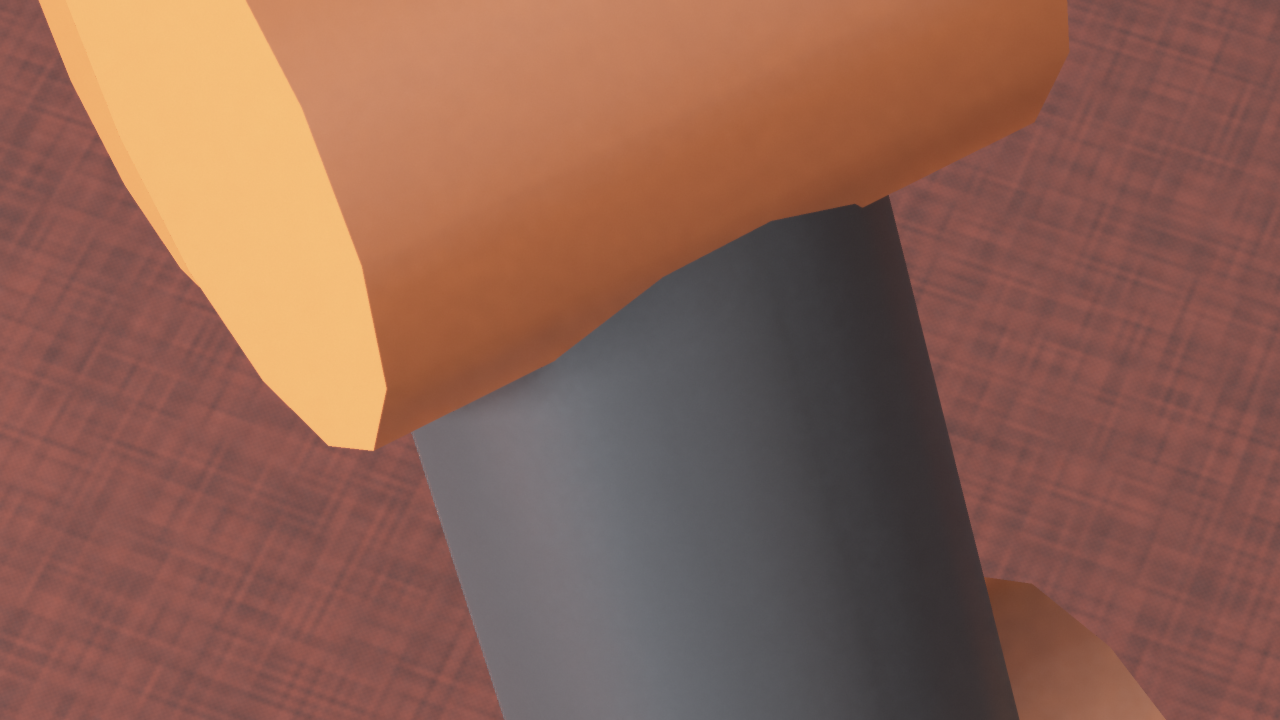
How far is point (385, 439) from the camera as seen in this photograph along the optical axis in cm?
52.6

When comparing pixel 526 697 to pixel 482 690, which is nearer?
pixel 526 697

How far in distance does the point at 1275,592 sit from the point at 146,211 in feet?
0.853

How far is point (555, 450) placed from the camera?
0.543 meters

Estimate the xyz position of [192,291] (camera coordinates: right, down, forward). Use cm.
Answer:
(-9.2, -1.4, 90.9)

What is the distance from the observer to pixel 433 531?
87.7cm

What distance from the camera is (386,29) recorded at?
1.615ft

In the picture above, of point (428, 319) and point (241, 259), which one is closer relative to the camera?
point (428, 319)

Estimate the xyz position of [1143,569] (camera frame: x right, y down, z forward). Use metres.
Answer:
(0.100, 0.041, 0.874)

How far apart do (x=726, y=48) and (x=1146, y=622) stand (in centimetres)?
38.0

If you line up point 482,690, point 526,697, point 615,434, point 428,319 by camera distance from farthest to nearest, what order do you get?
point 482,690 → point 526,697 → point 615,434 → point 428,319

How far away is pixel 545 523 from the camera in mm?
551

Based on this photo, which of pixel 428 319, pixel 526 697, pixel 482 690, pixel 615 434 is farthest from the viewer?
pixel 482 690

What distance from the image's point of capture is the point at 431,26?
493 mm

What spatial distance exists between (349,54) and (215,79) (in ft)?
0.100

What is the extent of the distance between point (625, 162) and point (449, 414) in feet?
0.185

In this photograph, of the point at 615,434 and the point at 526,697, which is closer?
the point at 615,434

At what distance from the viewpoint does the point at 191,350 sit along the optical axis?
90.1 cm

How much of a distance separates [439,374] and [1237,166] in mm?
443

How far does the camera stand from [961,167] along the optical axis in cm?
92.9

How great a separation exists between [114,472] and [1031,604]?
0.307 m

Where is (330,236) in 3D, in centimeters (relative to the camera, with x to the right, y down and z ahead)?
(-3.5, -1.4, 50.1)

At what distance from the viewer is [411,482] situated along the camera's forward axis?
2.898 ft
